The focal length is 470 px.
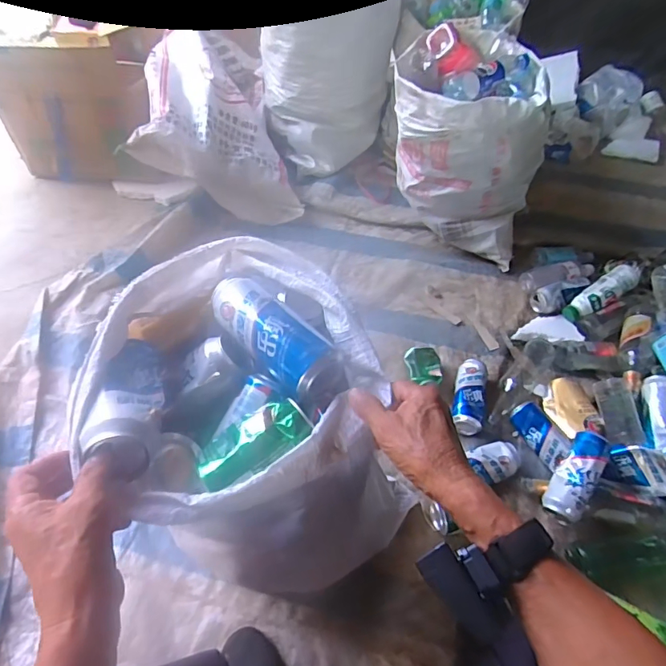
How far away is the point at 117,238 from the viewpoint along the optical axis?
136.6 centimetres

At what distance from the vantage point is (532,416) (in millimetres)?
974

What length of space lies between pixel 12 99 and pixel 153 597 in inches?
55.63

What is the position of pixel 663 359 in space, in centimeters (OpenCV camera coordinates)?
(67.6, 5.3, 96.2)

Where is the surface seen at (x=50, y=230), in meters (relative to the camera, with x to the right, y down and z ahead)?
(-0.848, -0.308, 1.415)

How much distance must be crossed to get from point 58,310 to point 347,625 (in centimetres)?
97.3

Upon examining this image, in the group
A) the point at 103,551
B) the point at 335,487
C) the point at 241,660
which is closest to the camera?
the point at 103,551

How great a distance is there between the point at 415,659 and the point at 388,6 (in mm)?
1488

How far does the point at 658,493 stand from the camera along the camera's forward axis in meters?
0.882

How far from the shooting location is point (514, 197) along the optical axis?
1273 mm

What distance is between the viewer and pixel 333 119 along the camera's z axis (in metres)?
1.447

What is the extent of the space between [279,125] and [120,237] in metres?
0.616

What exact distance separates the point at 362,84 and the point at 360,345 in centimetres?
118.2

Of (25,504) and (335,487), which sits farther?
(335,487)

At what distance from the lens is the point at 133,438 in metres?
0.402

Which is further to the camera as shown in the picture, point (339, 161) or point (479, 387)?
point (339, 161)

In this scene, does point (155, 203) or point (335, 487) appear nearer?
point (335, 487)

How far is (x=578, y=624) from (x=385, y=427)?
0.189m

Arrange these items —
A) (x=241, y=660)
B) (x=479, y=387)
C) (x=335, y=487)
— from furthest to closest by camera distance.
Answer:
(x=479, y=387) > (x=241, y=660) > (x=335, y=487)

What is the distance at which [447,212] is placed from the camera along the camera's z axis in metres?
1.287

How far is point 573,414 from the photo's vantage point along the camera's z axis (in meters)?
0.985

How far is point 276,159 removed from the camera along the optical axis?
1411 mm

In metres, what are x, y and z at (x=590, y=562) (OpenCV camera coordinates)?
(0.435, 0.388, 0.797)
